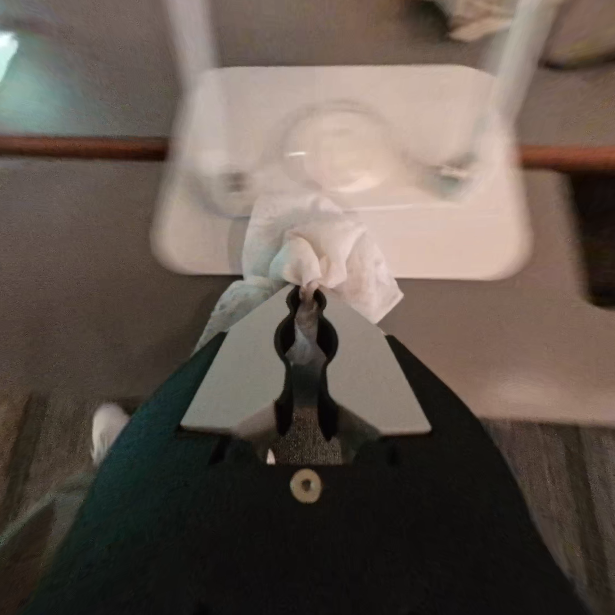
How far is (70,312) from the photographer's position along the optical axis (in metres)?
0.164

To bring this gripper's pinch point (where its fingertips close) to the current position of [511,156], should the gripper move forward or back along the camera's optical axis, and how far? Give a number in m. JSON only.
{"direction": "forward", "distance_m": 0.025}

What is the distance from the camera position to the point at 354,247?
13.9cm

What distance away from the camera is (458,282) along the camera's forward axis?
0.525 feet

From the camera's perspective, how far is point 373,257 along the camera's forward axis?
14.2cm

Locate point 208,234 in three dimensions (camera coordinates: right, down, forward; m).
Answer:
(-0.065, -0.048, 0.170)

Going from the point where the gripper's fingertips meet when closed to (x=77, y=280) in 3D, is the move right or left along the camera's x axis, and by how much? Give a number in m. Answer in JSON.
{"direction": "left", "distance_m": 0.150}

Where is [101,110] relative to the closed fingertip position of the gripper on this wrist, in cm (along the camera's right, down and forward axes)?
(-16.3, -14.1, 5.1)

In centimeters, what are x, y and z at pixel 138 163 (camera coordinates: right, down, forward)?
(-12.5, -10.7, 19.1)

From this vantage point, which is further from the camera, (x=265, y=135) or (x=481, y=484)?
(x=265, y=135)

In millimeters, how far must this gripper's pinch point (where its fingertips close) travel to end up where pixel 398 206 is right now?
82

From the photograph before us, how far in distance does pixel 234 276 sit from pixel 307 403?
0.297 feet

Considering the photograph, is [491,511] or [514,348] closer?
[491,511]

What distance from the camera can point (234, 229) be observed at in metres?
0.171

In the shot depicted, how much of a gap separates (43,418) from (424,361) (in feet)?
3.871

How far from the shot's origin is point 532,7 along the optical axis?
108 millimetres

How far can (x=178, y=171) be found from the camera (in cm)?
18.3

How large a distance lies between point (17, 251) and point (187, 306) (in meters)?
0.128

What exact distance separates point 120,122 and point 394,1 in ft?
0.822

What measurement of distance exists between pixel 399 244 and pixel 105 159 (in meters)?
0.226

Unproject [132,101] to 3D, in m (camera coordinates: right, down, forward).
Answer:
(-0.139, -0.164, 0.205)

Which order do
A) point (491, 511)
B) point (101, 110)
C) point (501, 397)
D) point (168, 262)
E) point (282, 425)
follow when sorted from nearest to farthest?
point (491, 511)
point (282, 425)
point (501, 397)
point (168, 262)
point (101, 110)

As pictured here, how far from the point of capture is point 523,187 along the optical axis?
17.4cm

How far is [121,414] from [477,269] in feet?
1.992

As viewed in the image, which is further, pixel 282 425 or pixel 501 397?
pixel 501 397

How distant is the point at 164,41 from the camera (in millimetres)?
220

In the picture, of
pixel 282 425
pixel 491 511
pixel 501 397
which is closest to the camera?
pixel 491 511
